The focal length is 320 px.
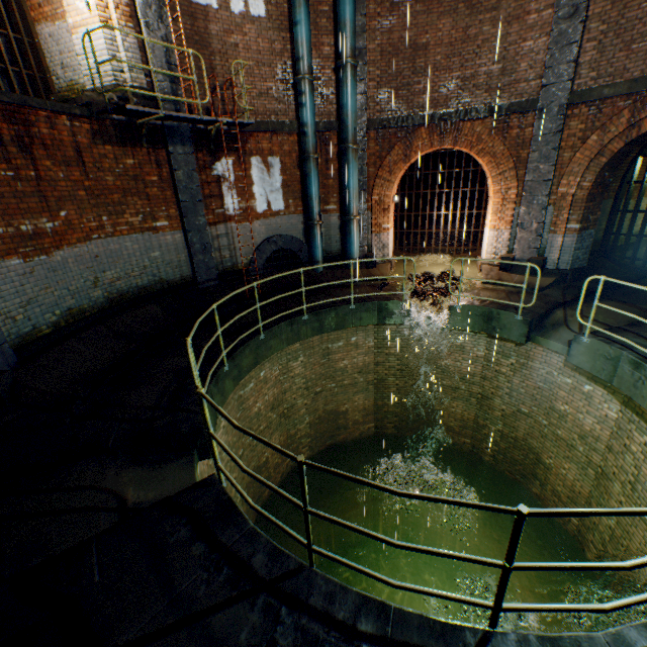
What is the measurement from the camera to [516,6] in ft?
27.8

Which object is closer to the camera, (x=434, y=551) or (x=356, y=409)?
(x=434, y=551)

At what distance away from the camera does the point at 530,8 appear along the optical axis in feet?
27.4

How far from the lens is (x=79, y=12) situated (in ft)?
22.6

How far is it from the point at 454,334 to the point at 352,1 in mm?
9590

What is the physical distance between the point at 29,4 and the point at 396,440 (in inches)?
616

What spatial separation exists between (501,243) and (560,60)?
4668mm

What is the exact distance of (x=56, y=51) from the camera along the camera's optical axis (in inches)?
320

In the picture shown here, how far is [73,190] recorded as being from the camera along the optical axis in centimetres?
672

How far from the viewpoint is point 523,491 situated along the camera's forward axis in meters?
9.16

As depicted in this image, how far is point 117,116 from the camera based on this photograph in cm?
725

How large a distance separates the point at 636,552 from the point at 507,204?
8868 mm

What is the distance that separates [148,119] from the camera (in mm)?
7371

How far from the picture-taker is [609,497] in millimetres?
6625

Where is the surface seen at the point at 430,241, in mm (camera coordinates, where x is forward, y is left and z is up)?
(18906, -6233, 4815)

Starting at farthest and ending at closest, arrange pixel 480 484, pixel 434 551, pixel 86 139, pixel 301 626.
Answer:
1. pixel 480 484
2. pixel 86 139
3. pixel 301 626
4. pixel 434 551

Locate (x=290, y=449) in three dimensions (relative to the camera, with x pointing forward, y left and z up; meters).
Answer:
(9.91, 1.01, -3.85)

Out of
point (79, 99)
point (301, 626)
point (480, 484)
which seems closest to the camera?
point (301, 626)

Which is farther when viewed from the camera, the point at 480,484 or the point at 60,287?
the point at 480,484

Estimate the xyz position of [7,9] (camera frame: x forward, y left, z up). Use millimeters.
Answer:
(8062, 7874, 7823)

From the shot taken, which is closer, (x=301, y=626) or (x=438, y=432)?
(x=301, y=626)

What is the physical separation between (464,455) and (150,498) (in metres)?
9.60

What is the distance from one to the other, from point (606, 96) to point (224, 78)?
31.9 ft
